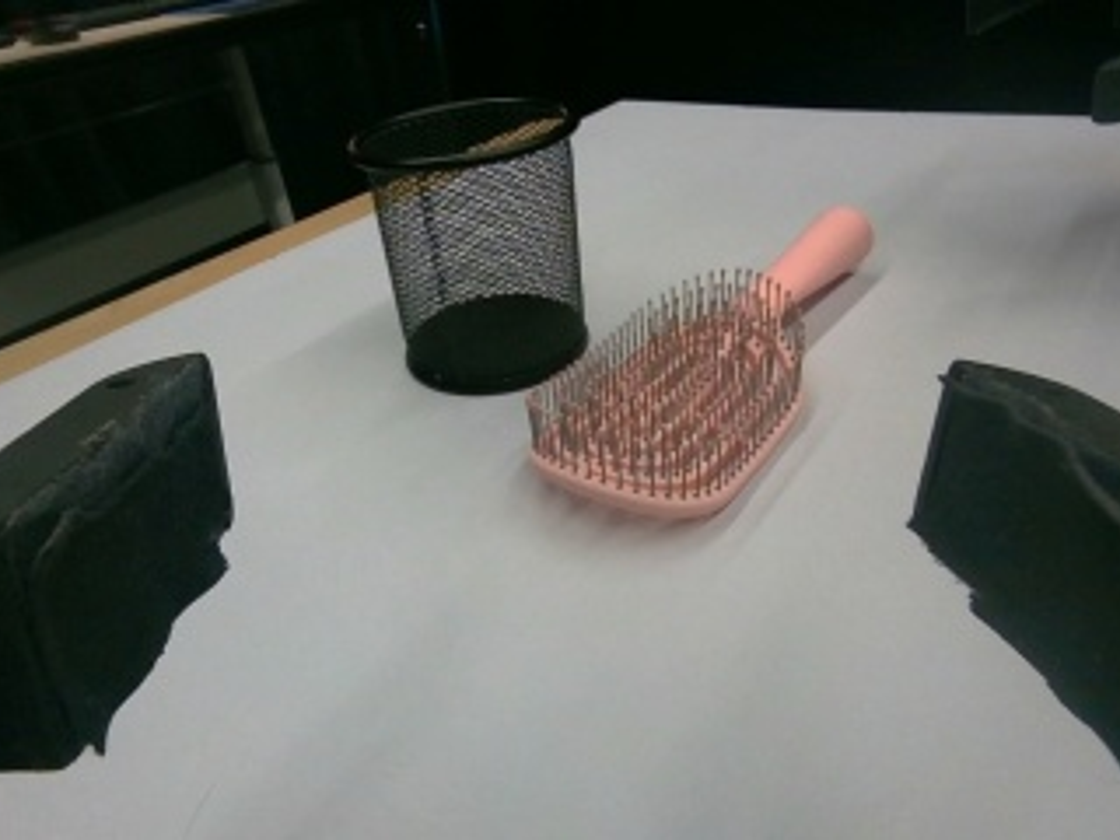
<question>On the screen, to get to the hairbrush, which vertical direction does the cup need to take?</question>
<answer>down</answer>
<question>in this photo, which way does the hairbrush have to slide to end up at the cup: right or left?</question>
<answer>left</answer>
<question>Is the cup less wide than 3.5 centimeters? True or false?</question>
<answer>false</answer>
